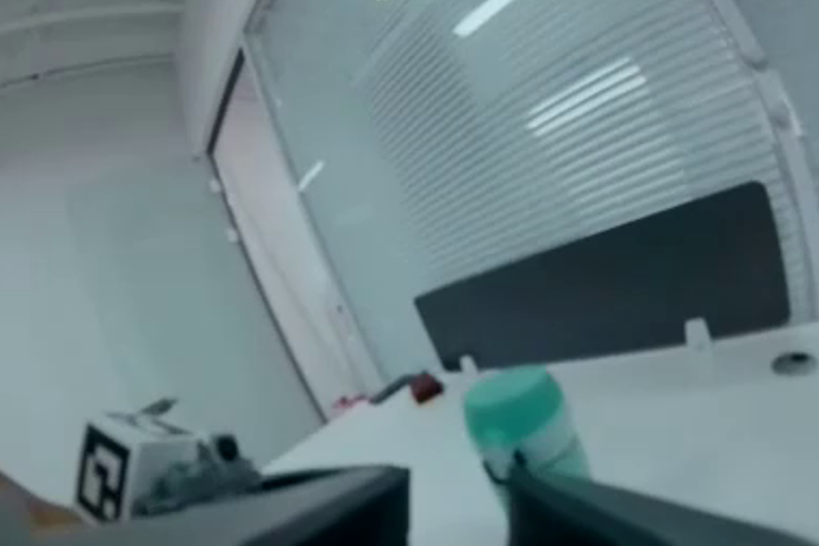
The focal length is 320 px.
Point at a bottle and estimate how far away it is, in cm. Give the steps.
Location: (523, 424)
Edge pixels: (470, 437), (569, 418)
Span in pixels = √((569 - 470)² + (437 - 418)²) = 101 px
True span ≈ 5.3 cm
Depth = focal length · true span / span in pixels = 320 · 5.3 / 101 = 16.8 cm
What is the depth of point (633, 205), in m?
0.51
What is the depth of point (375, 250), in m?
0.97
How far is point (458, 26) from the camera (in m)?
0.56
